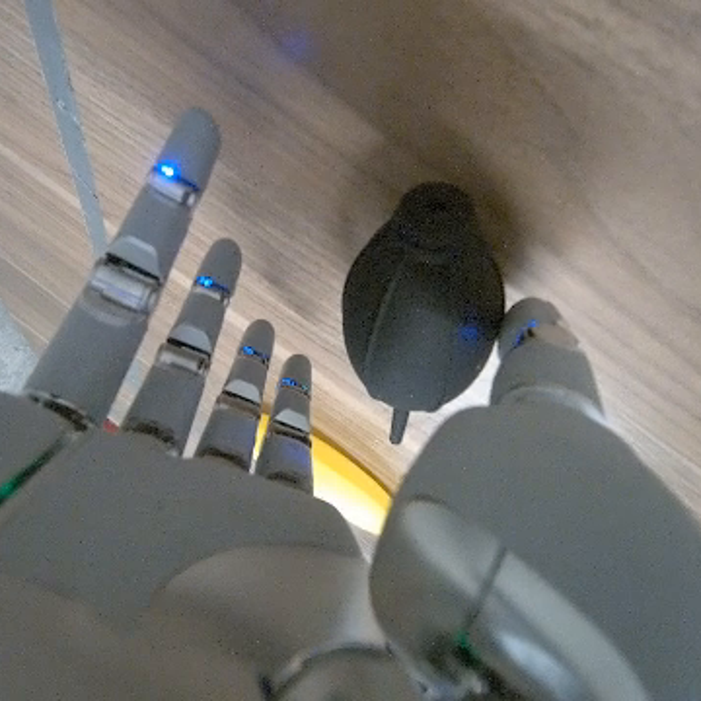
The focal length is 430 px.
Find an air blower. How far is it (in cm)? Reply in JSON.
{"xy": [423, 308], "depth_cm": 12.0}
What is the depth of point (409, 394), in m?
0.147
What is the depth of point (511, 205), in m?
0.134
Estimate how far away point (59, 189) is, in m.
0.278
